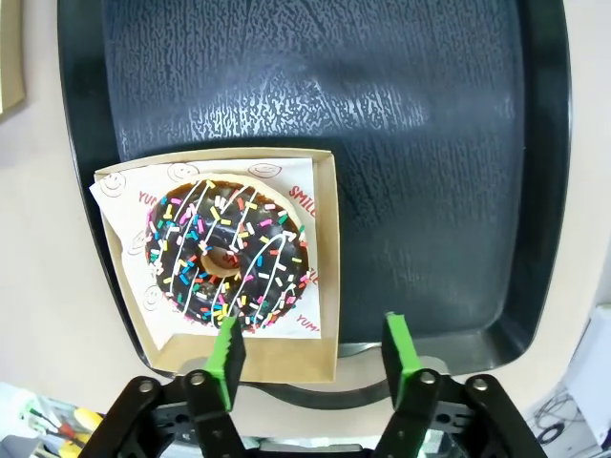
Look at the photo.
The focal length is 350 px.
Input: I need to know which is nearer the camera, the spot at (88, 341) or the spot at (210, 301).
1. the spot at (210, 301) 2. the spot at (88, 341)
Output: 1.
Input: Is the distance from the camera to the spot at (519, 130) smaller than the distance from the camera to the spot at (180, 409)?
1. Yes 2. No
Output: 2.
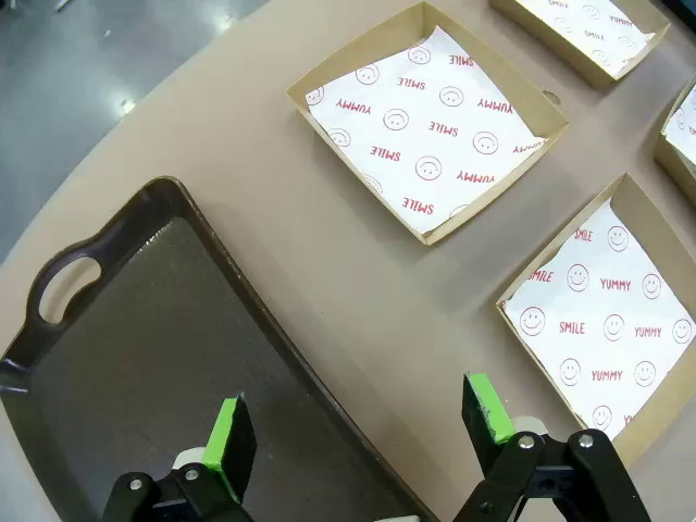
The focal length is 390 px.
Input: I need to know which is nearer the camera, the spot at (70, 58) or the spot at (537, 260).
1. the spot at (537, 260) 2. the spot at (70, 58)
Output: 1.
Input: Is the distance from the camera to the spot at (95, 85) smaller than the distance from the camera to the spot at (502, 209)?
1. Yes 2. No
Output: 2.
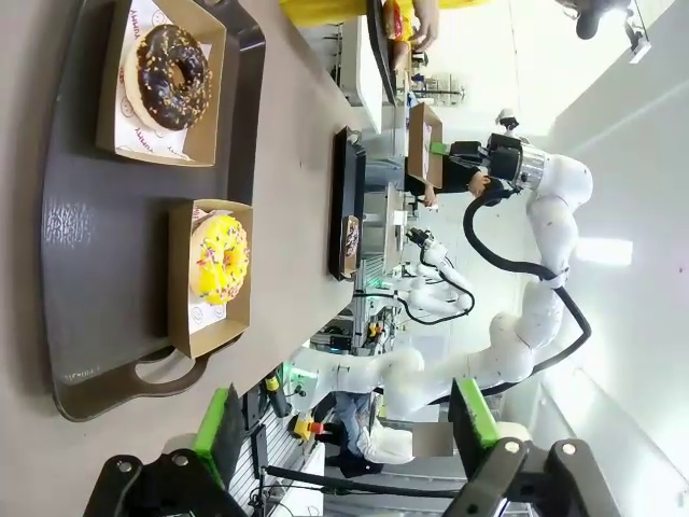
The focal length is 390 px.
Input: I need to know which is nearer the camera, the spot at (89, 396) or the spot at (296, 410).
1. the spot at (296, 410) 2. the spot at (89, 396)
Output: 2.
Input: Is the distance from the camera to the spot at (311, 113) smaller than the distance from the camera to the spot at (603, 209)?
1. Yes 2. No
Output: 1.
